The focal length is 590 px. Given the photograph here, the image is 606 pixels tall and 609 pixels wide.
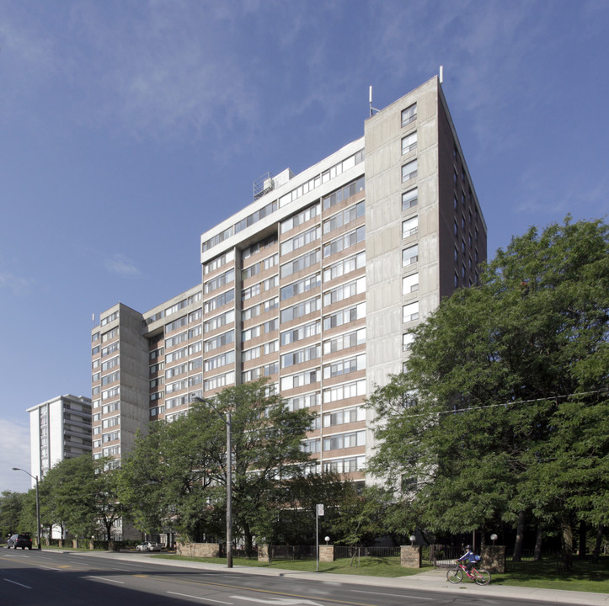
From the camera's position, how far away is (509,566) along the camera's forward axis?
30.5 meters

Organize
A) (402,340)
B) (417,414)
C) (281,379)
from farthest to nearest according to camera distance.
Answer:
(281,379) > (402,340) > (417,414)

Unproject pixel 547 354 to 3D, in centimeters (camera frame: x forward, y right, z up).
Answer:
(2733, 1119, -239)

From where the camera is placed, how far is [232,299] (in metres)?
73.0

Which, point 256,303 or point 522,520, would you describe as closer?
point 522,520

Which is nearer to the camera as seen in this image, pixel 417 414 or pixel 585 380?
pixel 585 380

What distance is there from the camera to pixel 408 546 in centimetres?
3116

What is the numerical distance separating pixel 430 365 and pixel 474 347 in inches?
100

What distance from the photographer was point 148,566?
118ft

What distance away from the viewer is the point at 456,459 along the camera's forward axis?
27.9 meters

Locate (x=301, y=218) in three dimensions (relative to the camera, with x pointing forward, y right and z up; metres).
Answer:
(64.75, -0.37, 9.25)

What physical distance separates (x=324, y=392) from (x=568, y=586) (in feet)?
118

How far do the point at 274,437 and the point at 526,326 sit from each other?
23020 mm

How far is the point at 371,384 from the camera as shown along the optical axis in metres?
52.0

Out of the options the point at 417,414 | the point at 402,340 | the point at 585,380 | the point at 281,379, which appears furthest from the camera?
the point at 281,379

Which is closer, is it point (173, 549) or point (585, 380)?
point (585, 380)

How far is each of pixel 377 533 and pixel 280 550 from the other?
710 centimetres

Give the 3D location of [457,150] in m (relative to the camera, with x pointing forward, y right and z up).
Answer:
(58.72, 15.20, 15.16)

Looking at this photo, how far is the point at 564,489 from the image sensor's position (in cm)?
2331

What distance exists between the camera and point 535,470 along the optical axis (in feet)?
80.4

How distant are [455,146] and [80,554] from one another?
174ft

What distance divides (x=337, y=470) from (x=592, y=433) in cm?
3096

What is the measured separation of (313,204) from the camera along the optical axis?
2495 inches
